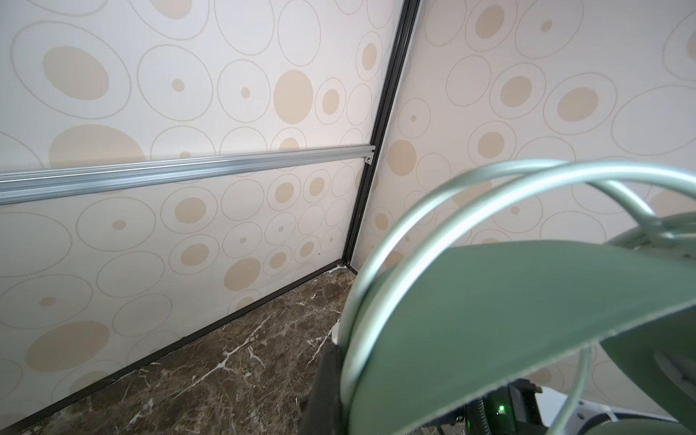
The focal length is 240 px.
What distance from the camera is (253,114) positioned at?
49.6 cm

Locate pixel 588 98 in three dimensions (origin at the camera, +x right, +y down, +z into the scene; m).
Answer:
(0.461, -0.210, 0.462)

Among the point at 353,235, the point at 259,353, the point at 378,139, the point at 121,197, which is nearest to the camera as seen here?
the point at 121,197

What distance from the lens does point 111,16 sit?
31.1 cm

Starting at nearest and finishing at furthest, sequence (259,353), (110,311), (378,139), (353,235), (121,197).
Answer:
(121,197), (110,311), (259,353), (378,139), (353,235)

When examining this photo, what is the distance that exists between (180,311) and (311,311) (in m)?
0.341

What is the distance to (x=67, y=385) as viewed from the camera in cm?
48.3

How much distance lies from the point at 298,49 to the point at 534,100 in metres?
0.506

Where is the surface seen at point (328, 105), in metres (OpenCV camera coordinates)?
(-0.043, -0.264, 0.616)

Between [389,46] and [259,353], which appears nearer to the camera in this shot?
[259,353]

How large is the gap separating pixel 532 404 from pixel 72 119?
26.46 inches

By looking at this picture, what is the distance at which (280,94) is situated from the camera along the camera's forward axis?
20.28 inches

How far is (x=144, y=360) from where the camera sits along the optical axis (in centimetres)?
56.1

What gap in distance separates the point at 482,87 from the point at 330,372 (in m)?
0.687

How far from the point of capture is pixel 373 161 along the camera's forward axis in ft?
2.690

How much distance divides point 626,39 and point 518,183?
2.034 feet

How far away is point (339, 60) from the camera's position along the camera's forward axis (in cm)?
57.8

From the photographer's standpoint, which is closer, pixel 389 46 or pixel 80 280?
pixel 80 280

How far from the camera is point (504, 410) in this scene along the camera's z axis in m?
0.280

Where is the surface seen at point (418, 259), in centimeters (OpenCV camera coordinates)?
(2.2, 1.2, 7.2)

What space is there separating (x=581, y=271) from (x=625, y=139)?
0.602m

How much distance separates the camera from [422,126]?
0.699m

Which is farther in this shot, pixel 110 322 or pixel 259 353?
pixel 259 353
